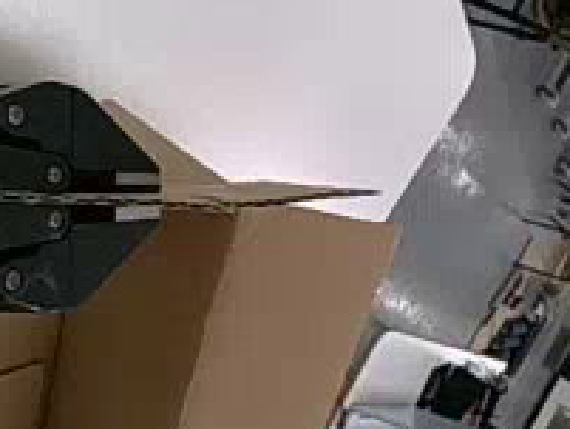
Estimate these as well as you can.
Query: Tell me the distance from the viewpoint to point (480,166).
a) 6.7 ft
b) 14.7 ft
c) 10.0 ft
Result: c
Query: Point (58,9) and point (455,143): which is further from the camera?
a) point (58,9)
b) point (455,143)
Result: b
Query: I'd like to know the distance between point (58,9) and point (560,169).
a) 63.2 ft
b) 6.7 ft
c) 29.8 ft
d) 14.1 ft
Result: d
